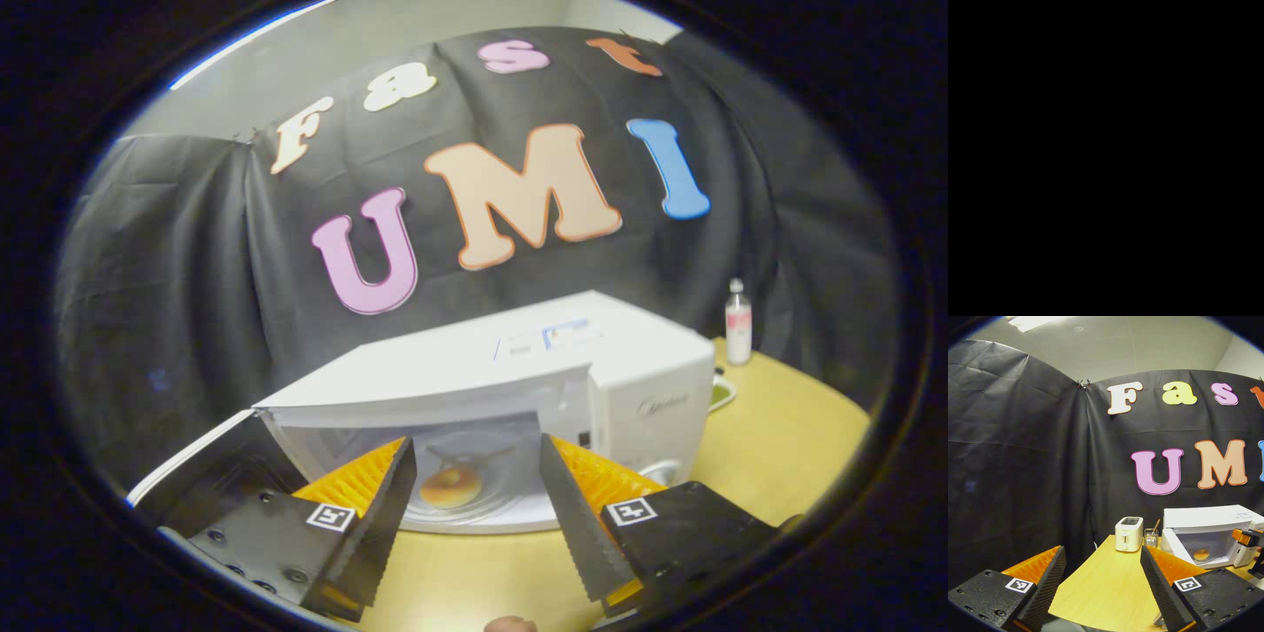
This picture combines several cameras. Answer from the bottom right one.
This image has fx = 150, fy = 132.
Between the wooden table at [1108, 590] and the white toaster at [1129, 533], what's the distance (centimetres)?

Best guess: 33.3 centimetres.

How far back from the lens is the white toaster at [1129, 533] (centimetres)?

It's 65.7 centimetres away.

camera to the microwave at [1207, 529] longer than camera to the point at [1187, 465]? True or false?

false

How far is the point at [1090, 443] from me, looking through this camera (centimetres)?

About 102.7 centimetres from the camera.

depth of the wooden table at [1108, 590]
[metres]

Depth: 0.369 metres.

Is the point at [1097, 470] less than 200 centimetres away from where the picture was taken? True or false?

true

